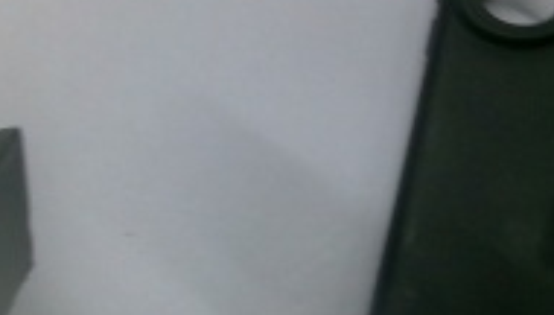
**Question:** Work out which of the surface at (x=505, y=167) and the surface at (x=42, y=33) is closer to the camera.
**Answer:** the surface at (x=505, y=167)

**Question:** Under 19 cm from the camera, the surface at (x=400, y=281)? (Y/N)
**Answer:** Y

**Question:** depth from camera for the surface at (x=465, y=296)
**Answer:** 13.2 cm

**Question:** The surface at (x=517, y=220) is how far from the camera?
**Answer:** 13.6 cm

